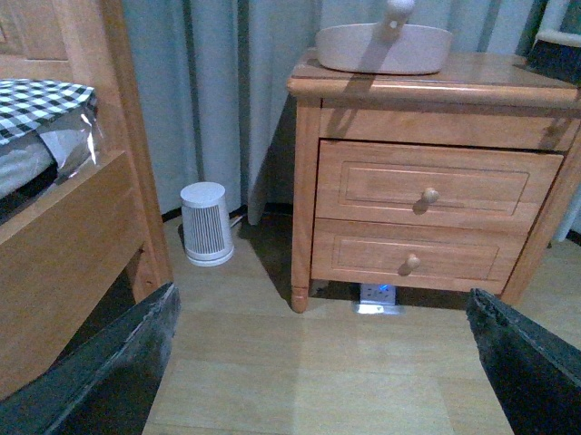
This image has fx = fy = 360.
The longest side of the white ribbed heater is approximately 21.7 cm.
A gripper closing on the white ribbed heater needs an opening of about 11.7 cm.
In this image, the depth of the power strip is roughly 81.5 cm.
